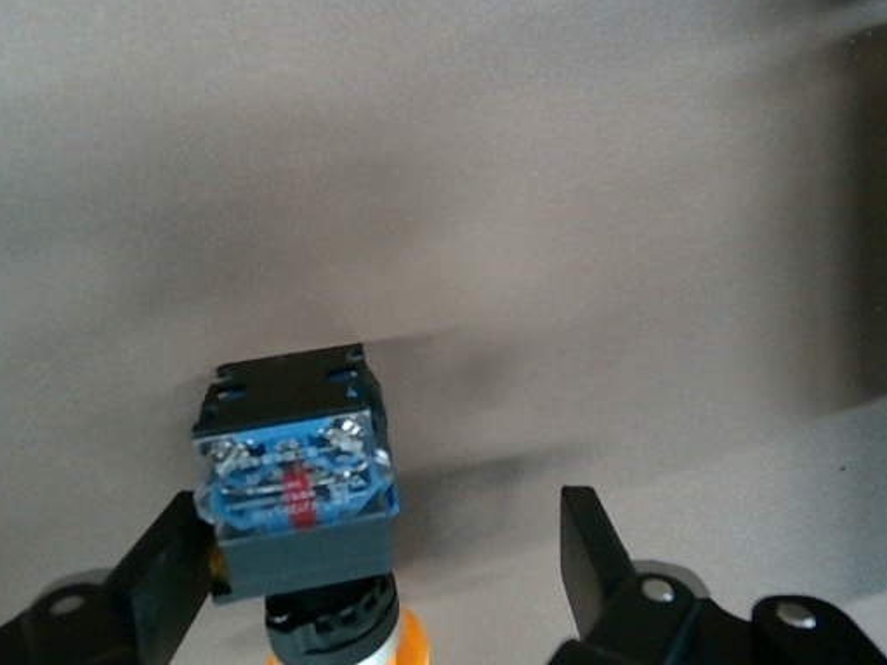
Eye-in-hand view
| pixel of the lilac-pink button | not visible |
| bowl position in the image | no bowl in view |
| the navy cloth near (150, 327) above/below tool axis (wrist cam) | not visible |
